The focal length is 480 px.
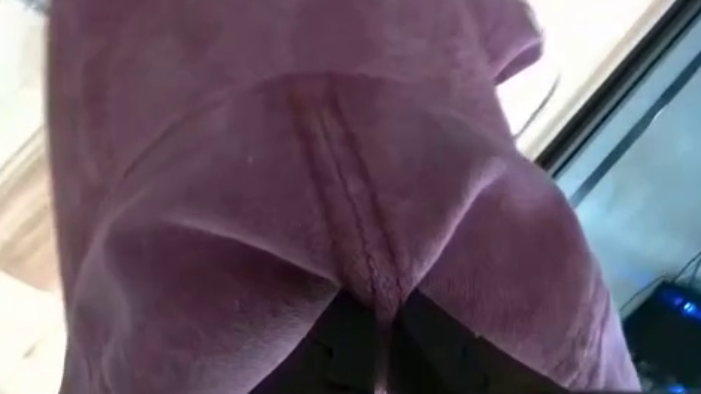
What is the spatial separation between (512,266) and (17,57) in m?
0.26

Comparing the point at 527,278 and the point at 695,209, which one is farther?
the point at 695,209

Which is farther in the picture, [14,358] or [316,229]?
[14,358]

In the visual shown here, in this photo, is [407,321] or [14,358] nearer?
[407,321]

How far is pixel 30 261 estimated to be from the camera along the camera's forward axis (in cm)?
27.4

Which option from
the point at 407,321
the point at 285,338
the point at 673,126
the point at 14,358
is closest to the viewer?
the point at 407,321

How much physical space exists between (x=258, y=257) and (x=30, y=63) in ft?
0.72

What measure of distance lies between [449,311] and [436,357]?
0.126ft

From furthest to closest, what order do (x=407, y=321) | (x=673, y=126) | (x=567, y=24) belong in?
(x=673, y=126)
(x=567, y=24)
(x=407, y=321)

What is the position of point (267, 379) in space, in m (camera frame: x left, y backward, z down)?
(0.011, -0.060, 0.023)

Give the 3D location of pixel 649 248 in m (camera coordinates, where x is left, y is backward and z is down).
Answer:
(-1.526, -2.483, 0.265)

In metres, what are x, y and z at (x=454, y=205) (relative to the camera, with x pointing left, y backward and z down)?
(-0.022, -0.102, 0.002)

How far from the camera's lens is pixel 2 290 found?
27.3 centimetres

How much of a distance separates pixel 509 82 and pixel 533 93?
3.3 centimetres

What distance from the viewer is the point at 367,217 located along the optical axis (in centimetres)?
9.5

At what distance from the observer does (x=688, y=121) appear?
2214 millimetres

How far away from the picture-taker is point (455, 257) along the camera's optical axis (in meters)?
0.10

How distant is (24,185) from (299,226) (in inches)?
9.30

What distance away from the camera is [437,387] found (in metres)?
0.06

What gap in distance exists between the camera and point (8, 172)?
0.26 m

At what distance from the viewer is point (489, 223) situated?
10.9 cm

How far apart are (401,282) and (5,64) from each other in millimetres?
252

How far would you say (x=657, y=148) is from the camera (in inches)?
85.24
